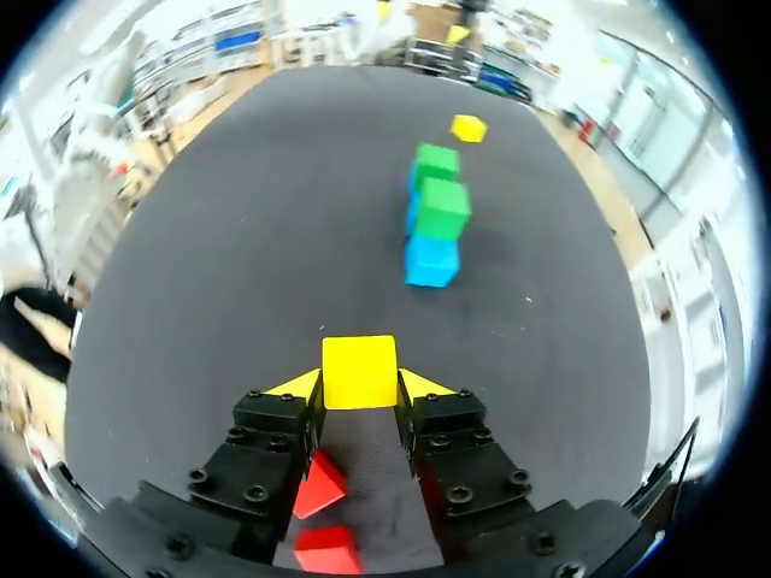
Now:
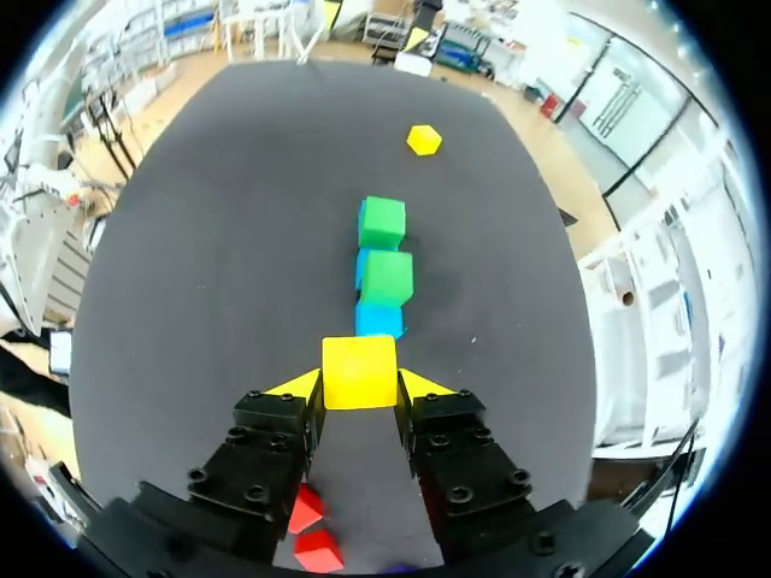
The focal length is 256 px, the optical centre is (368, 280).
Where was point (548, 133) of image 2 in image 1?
[587, 156]
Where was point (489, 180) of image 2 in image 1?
[533, 167]
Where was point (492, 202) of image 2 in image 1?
[537, 185]
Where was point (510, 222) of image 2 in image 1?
[555, 203]
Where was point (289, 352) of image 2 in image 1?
[332, 291]
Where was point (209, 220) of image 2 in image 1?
[262, 175]
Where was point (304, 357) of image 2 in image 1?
[348, 297]
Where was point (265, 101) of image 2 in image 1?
[319, 93]
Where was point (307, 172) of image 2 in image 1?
[361, 144]
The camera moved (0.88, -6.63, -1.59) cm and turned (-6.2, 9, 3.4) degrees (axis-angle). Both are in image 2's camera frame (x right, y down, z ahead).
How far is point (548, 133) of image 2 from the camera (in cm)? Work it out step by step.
Same point in image 1: (587, 156)
Lens distortion: too large to triangulate
Estimated depth ~ 243.4 cm
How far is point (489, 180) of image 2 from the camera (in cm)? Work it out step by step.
Same point in image 1: (533, 167)
Lens distortion: too large to triangulate
Estimated depth ~ 32.3 cm
